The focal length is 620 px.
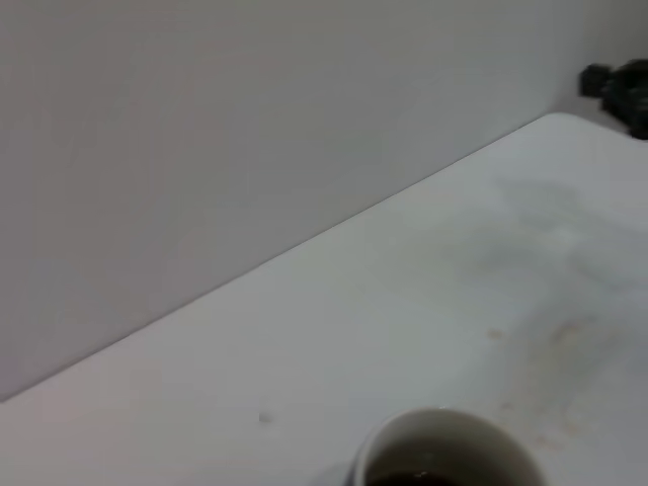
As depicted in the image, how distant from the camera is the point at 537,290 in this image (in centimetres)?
48.1

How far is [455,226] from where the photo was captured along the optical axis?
0.544 metres

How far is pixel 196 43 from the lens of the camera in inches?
13.54

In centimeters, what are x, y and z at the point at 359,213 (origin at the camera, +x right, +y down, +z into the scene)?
(3.8, -2.9, 55.0)

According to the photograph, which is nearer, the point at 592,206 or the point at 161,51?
the point at 161,51

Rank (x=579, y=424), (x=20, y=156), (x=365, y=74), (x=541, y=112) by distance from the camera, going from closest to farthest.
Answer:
(x=20, y=156) → (x=579, y=424) → (x=365, y=74) → (x=541, y=112)

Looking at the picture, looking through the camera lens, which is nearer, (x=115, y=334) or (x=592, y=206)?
(x=115, y=334)

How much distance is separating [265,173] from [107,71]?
14.3 centimetres

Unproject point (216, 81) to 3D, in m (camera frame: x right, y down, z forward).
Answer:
(-0.060, -0.097, 0.365)

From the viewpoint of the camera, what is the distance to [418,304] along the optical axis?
46.0 cm

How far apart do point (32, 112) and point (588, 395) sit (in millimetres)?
362

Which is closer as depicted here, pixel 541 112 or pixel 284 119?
pixel 284 119

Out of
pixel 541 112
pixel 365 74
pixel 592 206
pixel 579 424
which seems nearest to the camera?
pixel 579 424

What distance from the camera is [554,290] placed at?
482 millimetres

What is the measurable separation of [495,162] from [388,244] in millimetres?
197

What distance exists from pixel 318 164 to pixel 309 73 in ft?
0.253

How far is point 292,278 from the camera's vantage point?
1.558 ft

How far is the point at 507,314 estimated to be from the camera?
457 mm

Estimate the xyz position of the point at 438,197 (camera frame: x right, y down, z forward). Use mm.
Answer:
(114, -45, 580)

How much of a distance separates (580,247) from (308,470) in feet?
1.049

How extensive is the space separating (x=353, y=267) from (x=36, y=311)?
0.765ft

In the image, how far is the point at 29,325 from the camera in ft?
1.161

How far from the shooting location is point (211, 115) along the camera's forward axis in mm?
375
